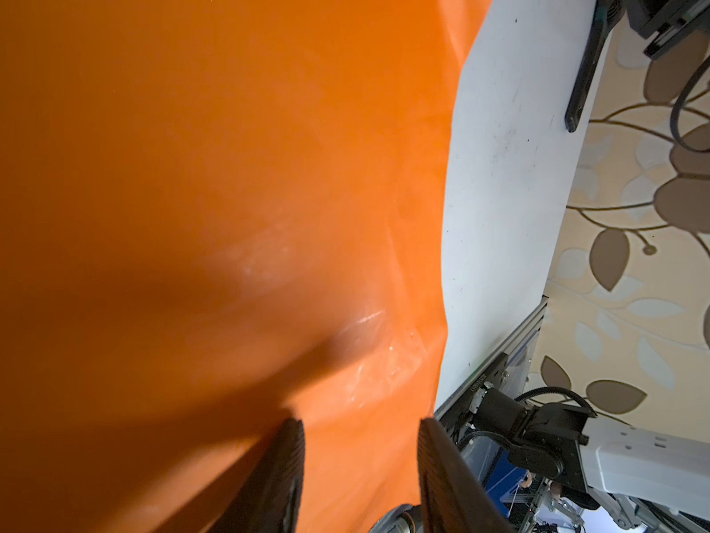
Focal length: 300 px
With the spot at <185, 95> set to zero depth, the spot at <175, 476> sits at 3 centimeters.
The spot at <214, 475> lies at roughly 9 centimeters from the camera.
Of the spot at <549, 443> and the spot at <317, 68>, the more distant from the viewpoint is the spot at <549, 443>.
